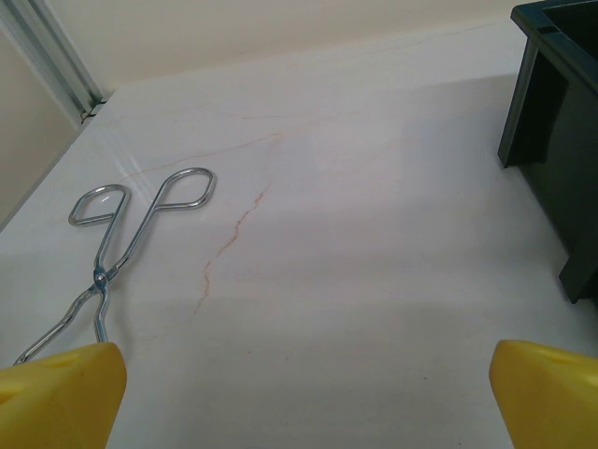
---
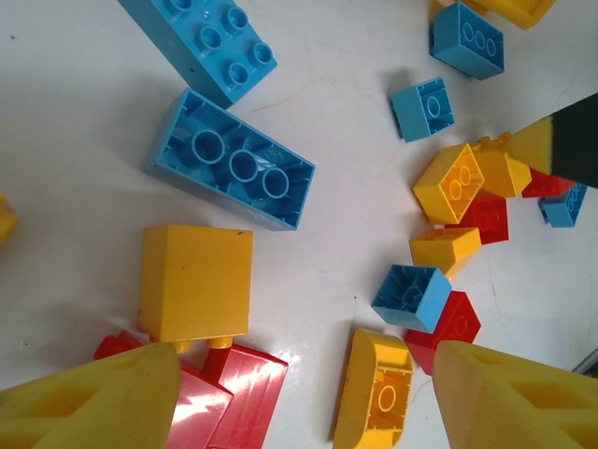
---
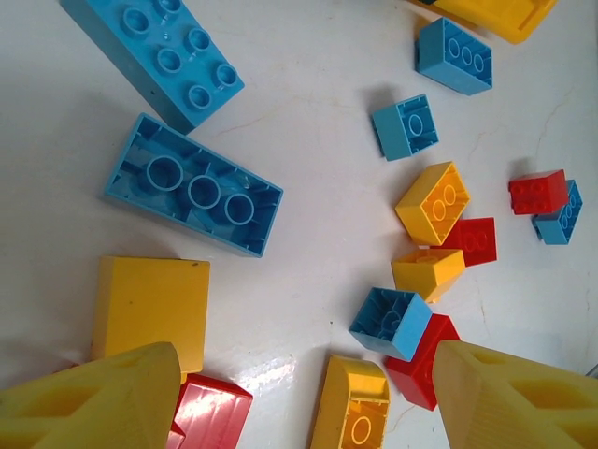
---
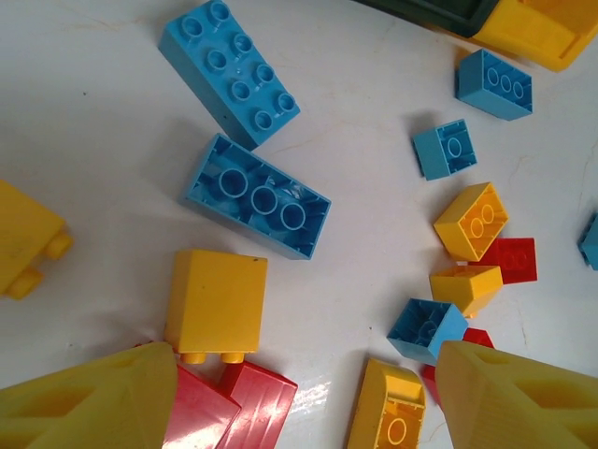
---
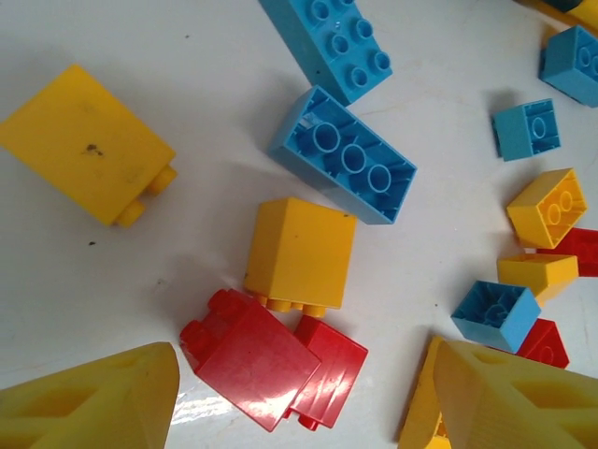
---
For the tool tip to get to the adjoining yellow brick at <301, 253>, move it 0.1 inches to the left, 0.1 inches up and 2.0 inches forward.
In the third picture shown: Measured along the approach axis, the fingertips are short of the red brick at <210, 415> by 1.1 inches.
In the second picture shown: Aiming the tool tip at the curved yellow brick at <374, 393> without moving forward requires 1.4 inches to the right and 3.5 inches down.
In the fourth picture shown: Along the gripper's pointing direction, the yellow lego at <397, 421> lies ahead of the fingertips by 2.4 inches.
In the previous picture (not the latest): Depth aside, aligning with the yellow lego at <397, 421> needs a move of 2.0 inches to the right and 4.2 inches down.
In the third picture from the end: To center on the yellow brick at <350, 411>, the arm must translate right.
